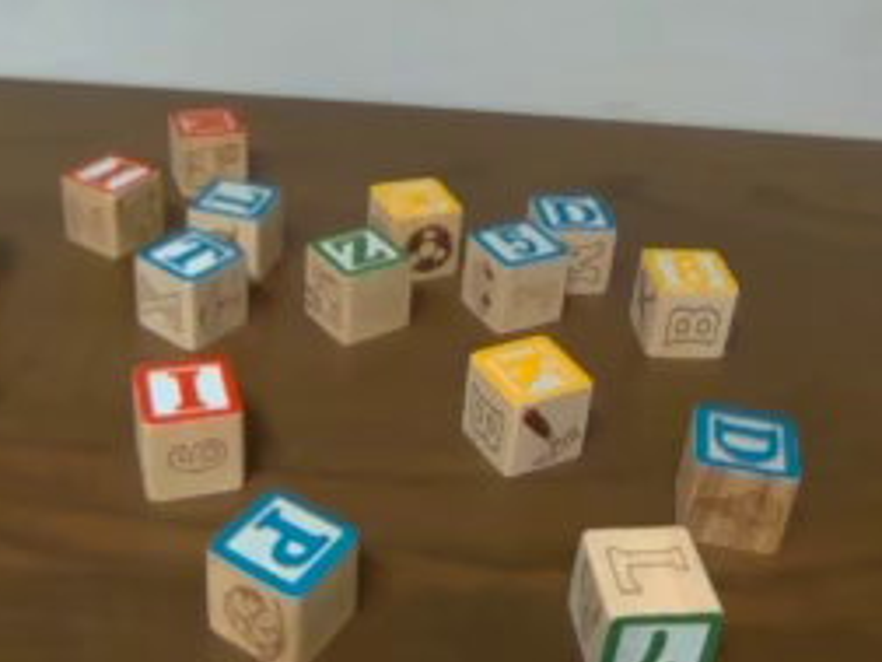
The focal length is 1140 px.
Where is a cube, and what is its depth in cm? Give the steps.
Position in the image: (288, 551)
Endpoints: (242, 650), (318, 508)
Size in pixels = √((318 − 242)² + (650 − 508)²) = 161 px
Actual size ≈ 4.2 cm
Distance from the camera = focal length × actual size / size in pixels = 1140 × 4.2 / 161 = 29.7 cm
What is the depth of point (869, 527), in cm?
35.7
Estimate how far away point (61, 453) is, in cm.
36.4
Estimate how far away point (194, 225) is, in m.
0.441
